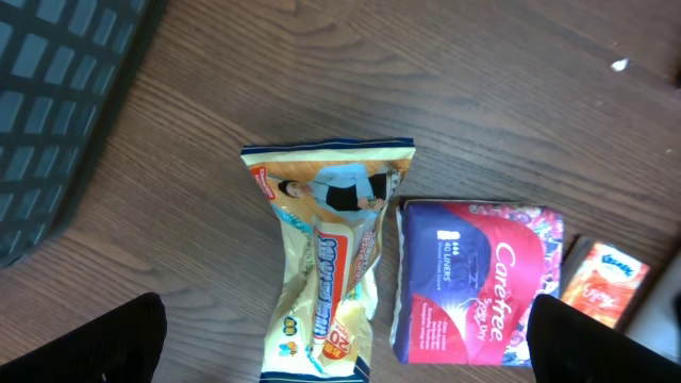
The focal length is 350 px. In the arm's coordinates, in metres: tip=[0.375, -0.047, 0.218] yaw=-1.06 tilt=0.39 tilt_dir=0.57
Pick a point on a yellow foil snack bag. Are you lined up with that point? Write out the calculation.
Yellow foil snack bag: pixel (330, 180)
Where the gripper would land: (345, 227)
Gap right in the image ≈ -0.012 m
Gap up in the image ≈ 0.032 m
Image right, in the arm's axes = (cos(yaw), sin(yaw)) = (cos(-1.06), sin(-1.06)) = (0.489, -0.872)
Image up, in the arm's axes = (-sin(yaw), cos(yaw)) = (0.872, 0.489)
Move = gap right × image right + gap up × image up = -0.012 × (0.489, -0.872) + 0.032 × (0.872, 0.489) = (0.022, 0.026) m
Goal = tip + move = (0.375, -0.047) + (0.022, 0.026) = (0.397, -0.021) m
Distance to move = √(0.022² + 0.026²) = 0.034 m
Lined up (within 0.02 m)? 0.034 ≥ 0.02, so no
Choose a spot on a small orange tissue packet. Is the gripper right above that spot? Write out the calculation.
Small orange tissue packet: pixel (609, 272)
Where the gripper would land: (345, 227)
Gap right in the image ≈ 0.223 m
Gap up in the image ≈ -0.045 m
Image right, in the arm's axes = (cos(yaw), sin(yaw)) = (cos(-1.06), sin(-1.06)) = (0.489, -0.872)
Image up, in the arm's axes = (-sin(yaw), cos(yaw)) = (0.872, 0.489)
Move = gap right × image right + gap up × image up = 0.223 × (0.489, -0.872) + (-0.045) × (0.872, 0.489) = (0.070, -0.216) m
Goal = tip + move = (0.375, -0.047) + (0.070, -0.216) = (0.445, -0.263) m
Distance to move = √(0.070² + (-0.216)²) = 0.227 m
Lined up (within 0.02 m)? 0.227 ≥ 0.02, so no
